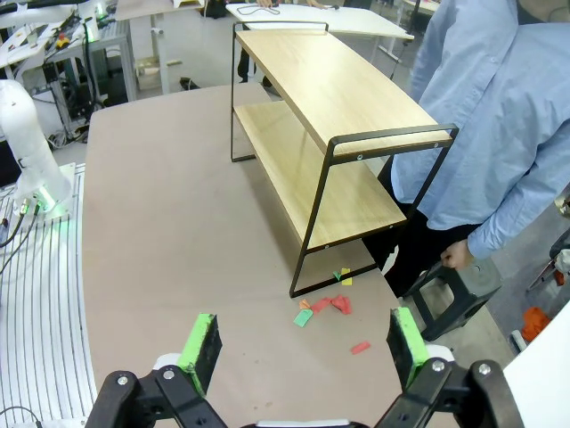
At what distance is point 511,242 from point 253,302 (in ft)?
7.010

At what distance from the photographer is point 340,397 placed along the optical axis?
1.596 feet

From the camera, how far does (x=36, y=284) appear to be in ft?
2.177

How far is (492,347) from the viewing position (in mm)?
1389

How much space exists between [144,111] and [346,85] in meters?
0.738

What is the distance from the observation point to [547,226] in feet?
6.731

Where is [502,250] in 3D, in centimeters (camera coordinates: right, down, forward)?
(150.4, 18.9, 184.3)

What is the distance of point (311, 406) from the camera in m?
0.473

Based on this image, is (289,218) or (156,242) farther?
(156,242)

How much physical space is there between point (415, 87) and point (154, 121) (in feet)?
2.439

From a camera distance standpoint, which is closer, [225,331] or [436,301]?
[225,331]

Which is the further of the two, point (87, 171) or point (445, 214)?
point (87, 171)

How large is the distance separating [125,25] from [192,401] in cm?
261.5

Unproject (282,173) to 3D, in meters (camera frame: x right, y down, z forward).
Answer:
(-0.001, -0.088, 0.570)

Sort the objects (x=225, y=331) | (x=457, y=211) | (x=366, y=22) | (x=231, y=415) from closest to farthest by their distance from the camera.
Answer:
(x=231, y=415), (x=225, y=331), (x=457, y=211), (x=366, y=22)

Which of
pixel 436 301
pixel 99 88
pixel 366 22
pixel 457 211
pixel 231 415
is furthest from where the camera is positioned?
pixel 99 88

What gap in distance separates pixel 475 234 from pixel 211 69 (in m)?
2.854

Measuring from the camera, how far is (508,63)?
0.407 metres

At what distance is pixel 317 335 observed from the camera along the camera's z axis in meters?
0.554

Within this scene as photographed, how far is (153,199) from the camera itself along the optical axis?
2.329 ft

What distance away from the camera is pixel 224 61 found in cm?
288.1

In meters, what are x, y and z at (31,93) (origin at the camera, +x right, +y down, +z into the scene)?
(-1.858, -0.953, 1.706)

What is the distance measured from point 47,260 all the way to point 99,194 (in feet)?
0.861
